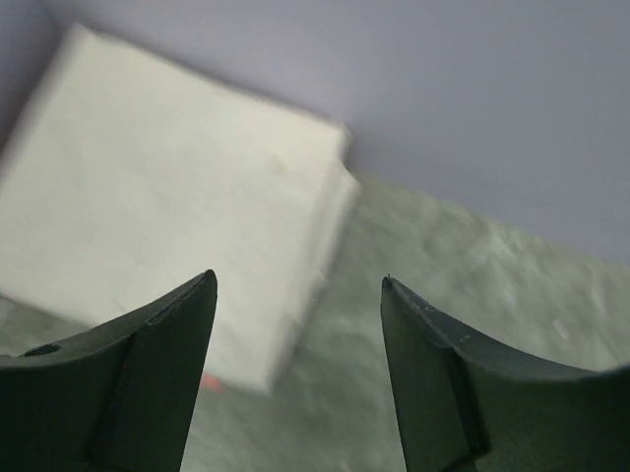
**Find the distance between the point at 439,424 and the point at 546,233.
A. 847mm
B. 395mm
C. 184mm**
B. 395mm

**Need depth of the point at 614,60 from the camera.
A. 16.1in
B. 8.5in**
B. 8.5in

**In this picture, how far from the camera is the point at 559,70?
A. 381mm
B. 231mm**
B. 231mm

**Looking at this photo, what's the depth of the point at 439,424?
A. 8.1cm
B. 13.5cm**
A. 8.1cm

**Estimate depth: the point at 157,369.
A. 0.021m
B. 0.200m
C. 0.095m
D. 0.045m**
C. 0.095m

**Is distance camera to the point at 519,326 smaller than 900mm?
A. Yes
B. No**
A. Yes

